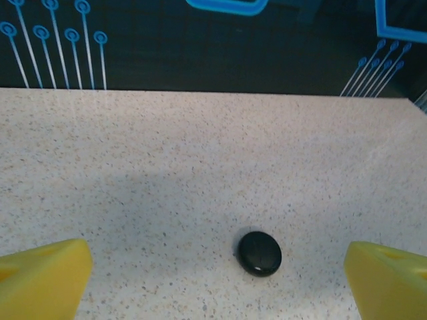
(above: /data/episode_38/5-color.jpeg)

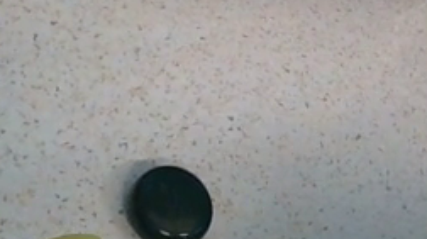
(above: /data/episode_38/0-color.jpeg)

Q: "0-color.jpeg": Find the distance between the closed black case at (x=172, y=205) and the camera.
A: 0.365 m
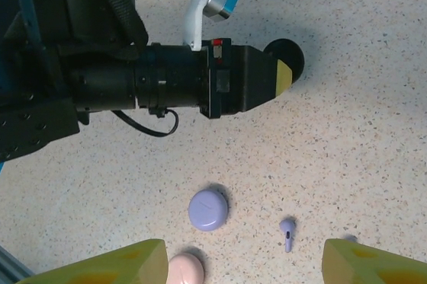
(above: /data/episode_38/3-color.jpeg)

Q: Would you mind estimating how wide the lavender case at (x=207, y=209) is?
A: 0.048 m
